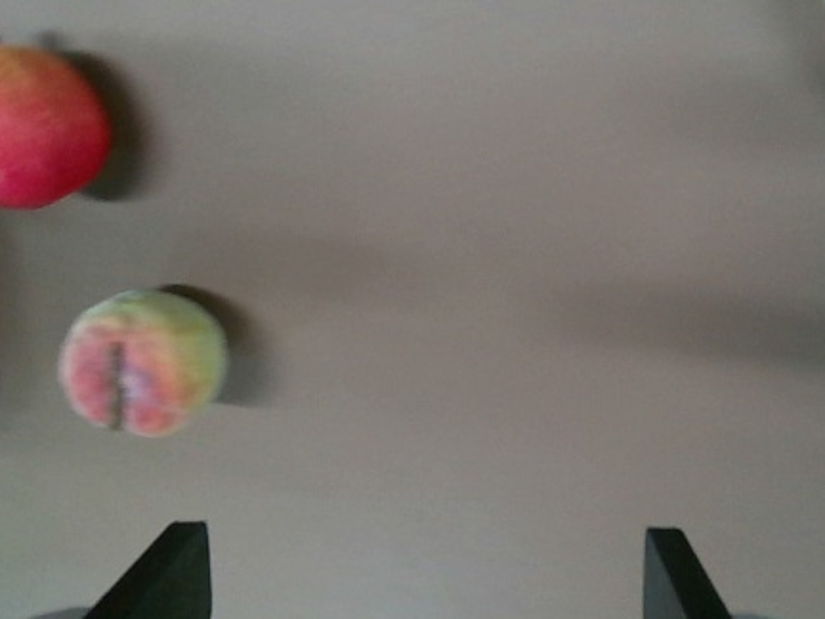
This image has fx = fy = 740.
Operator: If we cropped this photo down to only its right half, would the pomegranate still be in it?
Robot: No.
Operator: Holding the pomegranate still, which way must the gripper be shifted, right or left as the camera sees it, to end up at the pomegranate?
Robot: Left.
